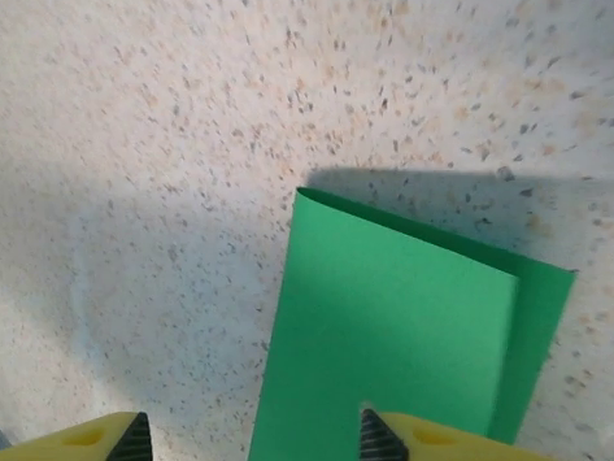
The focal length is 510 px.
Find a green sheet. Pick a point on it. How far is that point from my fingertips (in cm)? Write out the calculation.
Where the fingertips would meet: pixel (256, 436), depth: about 9.3 cm
Green sheet: pixel (409, 317), depth: about 15.5 cm
Forward = object depth - fingertip depth = 15.5 - 9.3 = 6.2 cm
Right of the fingertips: about 4.8 cm
Down from the fingertips: about -1.3 cm
Total distance = sqrt(forward^2 + right^2 + down^2) = sqrt(6.2^2 + 4.8^2 + (-1.3)^2) = 7.9 cm
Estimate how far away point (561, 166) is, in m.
0.13
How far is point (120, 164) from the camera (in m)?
0.29
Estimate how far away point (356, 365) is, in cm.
17.4
